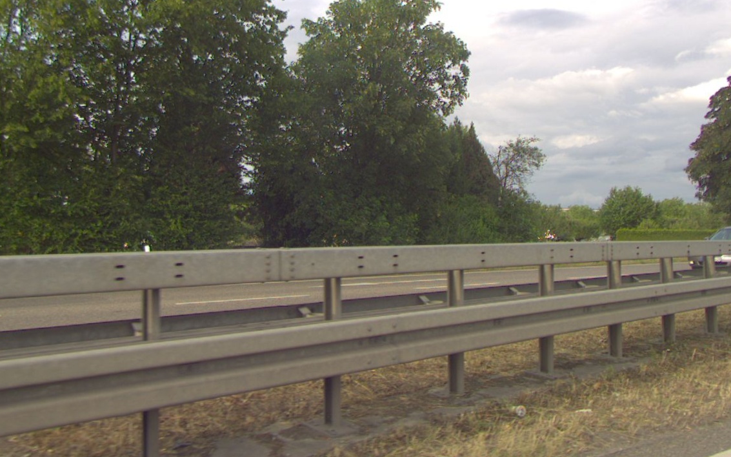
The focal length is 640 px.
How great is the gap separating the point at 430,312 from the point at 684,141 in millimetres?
51793

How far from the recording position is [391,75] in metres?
21.8

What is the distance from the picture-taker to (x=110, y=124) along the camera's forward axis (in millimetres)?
17518

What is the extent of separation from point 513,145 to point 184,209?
15.3 m

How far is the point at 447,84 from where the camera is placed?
2524 cm

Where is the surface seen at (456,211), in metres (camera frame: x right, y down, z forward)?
(3.61, -0.69, 26.65)

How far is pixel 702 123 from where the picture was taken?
50686 mm

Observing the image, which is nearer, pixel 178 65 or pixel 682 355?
pixel 682 355

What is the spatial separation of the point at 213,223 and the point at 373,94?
773 centimetres

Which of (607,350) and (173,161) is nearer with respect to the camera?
(607,350)

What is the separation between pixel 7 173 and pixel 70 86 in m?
3.11

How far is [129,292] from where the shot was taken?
11.0ft

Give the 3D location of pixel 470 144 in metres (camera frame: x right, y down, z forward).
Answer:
(5.85, -4.62, 37.38)

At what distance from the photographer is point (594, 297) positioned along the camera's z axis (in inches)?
238

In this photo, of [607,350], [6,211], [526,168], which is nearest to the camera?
[607,350]

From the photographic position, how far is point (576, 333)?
7.96 metres

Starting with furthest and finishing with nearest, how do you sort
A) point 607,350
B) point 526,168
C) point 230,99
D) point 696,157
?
point 696,157
point 526,168
point 230,99
point 607,350

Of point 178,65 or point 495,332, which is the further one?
point 178,65

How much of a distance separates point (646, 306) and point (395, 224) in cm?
1798

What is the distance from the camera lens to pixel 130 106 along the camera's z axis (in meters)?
16.7

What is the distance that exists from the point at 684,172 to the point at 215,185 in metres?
39.8

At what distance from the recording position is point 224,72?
701 inches

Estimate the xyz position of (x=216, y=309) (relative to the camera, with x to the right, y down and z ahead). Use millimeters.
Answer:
(-1013, 527, 4214)
